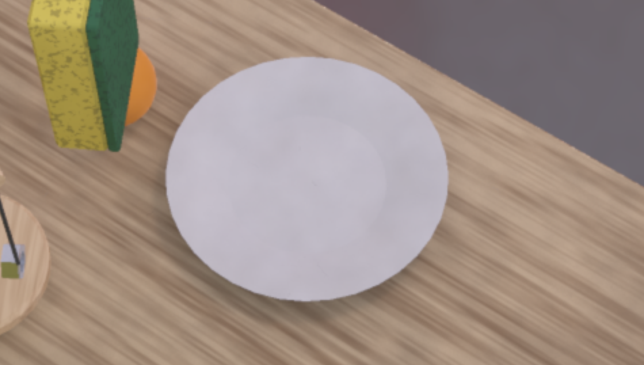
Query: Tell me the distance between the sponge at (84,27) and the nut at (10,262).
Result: Roughly 4.6 inches.
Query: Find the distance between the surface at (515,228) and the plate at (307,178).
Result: Roughly 5.5 inches.
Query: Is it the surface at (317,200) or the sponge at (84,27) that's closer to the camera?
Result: The sponge at (84,27).
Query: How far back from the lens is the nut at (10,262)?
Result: Roughly 32.1 inches.
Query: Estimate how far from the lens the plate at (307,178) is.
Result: Roughly 44.7 inches.
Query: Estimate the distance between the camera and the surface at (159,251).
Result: Roughly 43.8 inches.
